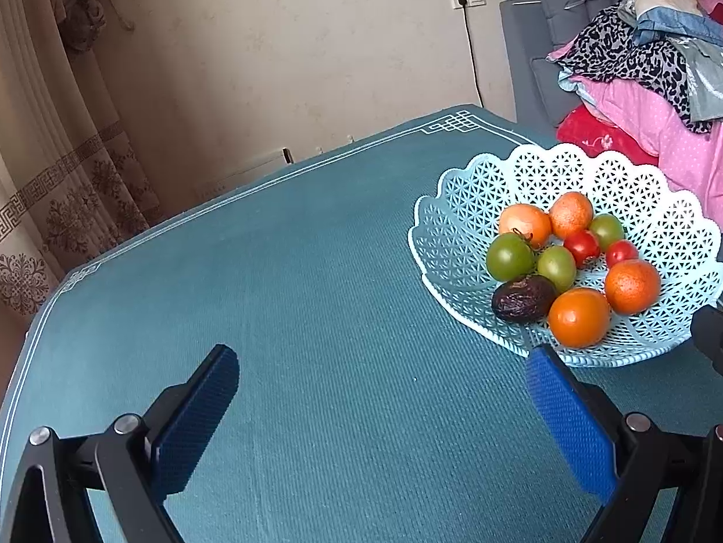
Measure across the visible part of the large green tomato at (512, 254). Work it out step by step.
True span: about 3.3 cm
Endpoints: (486, 268), (529, 246)
Span in the image = sqrt((529 - 486)^2 + (268 - 246)^2) = 48 px
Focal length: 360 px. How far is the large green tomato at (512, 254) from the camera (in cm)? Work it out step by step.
Depth = focal length * true span / span in the image = 360 * 3.3 / 48 = 24.8 cm
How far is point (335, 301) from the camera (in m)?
0.28
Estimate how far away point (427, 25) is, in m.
1.32
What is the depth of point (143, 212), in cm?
120.2
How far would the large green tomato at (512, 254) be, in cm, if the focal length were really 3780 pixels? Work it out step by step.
Depth = focal length * true span / span in the image = 3780 * 3.3 / 48 = 259.9 cm
